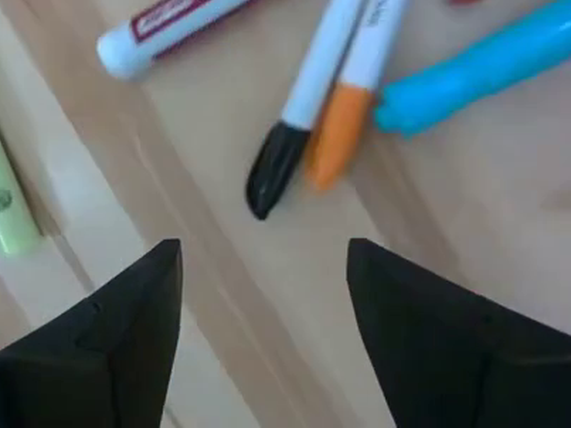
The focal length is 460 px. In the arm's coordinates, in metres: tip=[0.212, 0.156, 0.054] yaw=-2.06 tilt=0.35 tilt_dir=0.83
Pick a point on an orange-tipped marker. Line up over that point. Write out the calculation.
Orange-tipped marker: at (333, 116)
Where the gripper would land: (309, 178)
Offset right in the picture: about 0.008 m
Offset up in the picture: about 0.025 m
Picture right, in the arm's axes = (cos(yaw), sin(yaw)) = (cos(-2.06), sin(-2.06)) = (-0.470, -0.883)
Picture up, in the arm's axes = (-sin(yaw), cos(yaw)) = (0.883, -0.470)
Move = offset right * picture right + offset up * picture up = 0.008 * (-0.470, -0.883) + 0.025 * (0.883, -0.470) = (0.018, -0.019) m
Goal = tip + move = (0.212, 0.156) + (0.018, -0.019) = (0.230, 0.137) m
Distance to move = sqrt(0.018^2 + (-0.019)^2) = 0.026 m
Lined up before moving (within 0.02 m)? 0.026 >= 0.02, so no
